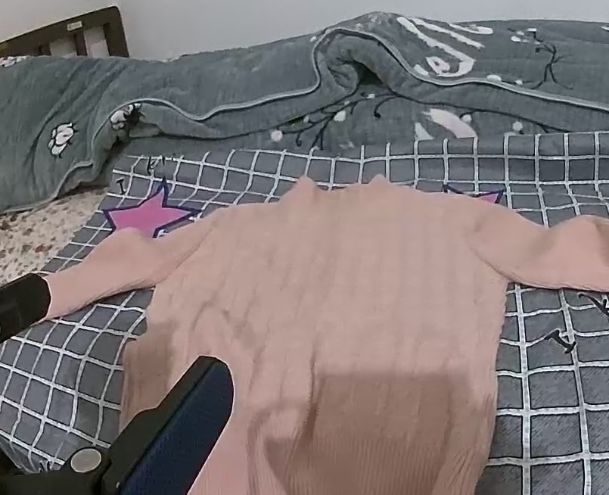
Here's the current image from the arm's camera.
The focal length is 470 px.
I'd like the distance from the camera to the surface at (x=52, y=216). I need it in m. Around 0.796 metres.
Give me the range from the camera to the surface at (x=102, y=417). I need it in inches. Around 15.7 inches.
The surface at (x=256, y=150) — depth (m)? Around 0.723 metres.
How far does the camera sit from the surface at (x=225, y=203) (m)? Around 0.677 metres.
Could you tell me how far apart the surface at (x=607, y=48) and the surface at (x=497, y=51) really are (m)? Around 0.195 metres.
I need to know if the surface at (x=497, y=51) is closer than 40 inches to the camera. Yes.
